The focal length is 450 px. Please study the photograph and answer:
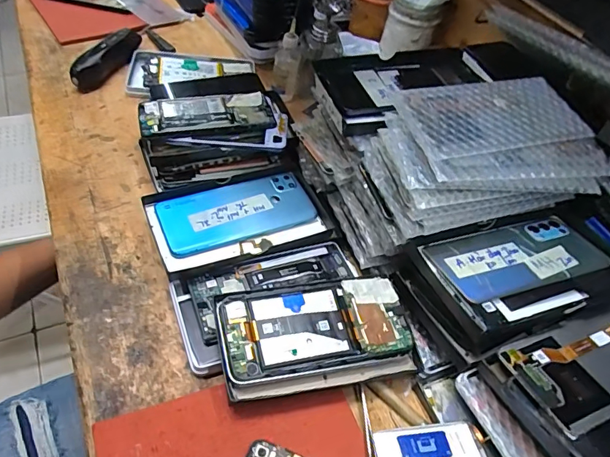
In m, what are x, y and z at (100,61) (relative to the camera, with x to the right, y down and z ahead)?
(-0.273, -0.222, 0.579)

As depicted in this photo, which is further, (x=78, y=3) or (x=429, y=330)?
(x=78, y=3)

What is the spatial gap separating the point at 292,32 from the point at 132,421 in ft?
1.60

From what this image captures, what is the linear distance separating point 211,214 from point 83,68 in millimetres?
291

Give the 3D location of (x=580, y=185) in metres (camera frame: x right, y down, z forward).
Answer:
(0.231, -0.036, 0.406)

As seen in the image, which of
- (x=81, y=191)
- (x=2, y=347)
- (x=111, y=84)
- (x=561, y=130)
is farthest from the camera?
(x=2, y=347)

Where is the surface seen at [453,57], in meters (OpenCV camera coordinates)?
(0.155, -0.181, 0.502)

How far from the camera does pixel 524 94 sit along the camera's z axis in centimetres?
43.5

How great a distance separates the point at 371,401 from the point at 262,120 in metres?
0.33

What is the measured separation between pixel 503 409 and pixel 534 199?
0.595ft

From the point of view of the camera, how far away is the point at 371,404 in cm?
38.9

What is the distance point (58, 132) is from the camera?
1.692 feet

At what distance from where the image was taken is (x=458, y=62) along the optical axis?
19.85 inches

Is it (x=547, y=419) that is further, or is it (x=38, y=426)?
(x=38, y=426)

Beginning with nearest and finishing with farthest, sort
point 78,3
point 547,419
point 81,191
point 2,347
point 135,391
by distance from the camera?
1. point 547,419
2. point 135,391
3. point 81,191
4. point 78,3
5. point 2,347

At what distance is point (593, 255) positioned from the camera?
1.392 ft

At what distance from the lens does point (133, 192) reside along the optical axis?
491 millimetres

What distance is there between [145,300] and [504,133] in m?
0.35

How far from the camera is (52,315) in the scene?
103.5cm

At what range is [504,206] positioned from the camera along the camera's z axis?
409mm

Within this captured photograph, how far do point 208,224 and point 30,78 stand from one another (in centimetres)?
35.4

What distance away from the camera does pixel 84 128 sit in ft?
1.75

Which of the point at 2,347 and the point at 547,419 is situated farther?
the point at 2,347
